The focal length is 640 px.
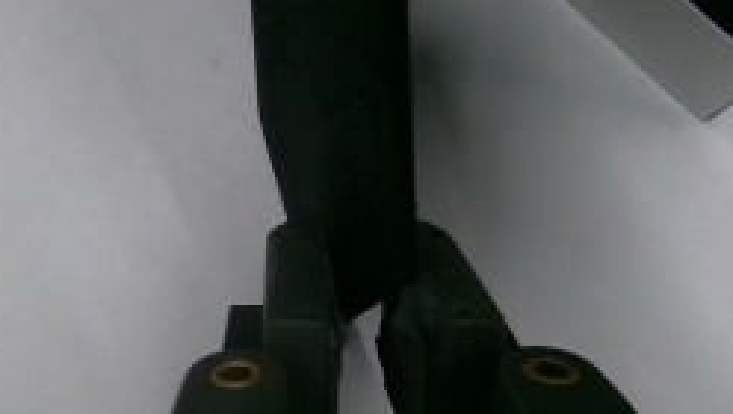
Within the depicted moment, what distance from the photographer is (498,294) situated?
127 millimetres

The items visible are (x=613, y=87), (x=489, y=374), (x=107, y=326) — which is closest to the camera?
(x=489, y=374)

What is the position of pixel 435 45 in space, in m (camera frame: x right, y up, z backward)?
(0.014, 0.034, -0.140)

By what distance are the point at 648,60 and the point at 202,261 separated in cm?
10.0

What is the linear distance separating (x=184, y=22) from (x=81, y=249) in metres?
0.053

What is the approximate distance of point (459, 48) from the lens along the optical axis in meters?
0.141

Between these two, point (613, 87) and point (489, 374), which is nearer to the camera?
point (489, 374)

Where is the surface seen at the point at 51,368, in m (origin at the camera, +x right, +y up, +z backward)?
(-0.060, -0.031, -0.115)

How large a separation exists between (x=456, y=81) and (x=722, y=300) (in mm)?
67

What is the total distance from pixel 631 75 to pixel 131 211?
10.8cm

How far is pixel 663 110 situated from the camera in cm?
14.1

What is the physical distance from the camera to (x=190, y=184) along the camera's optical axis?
127 mm

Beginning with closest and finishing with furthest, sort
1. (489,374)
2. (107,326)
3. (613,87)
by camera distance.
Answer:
(489,374), (107,326), (613,87)

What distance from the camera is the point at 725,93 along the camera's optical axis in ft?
0.432

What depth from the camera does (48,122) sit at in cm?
12.8

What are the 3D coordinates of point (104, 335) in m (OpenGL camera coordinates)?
(-0.050, -0.025, -0.118)

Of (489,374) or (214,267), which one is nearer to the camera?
(489,374)

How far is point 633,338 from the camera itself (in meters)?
0.128

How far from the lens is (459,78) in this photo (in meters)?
0.139

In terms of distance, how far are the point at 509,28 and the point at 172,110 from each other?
7.4cm

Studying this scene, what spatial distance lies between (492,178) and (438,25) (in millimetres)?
36

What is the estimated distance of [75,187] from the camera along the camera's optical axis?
125mm

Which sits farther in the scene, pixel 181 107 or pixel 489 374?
pixel 181 107
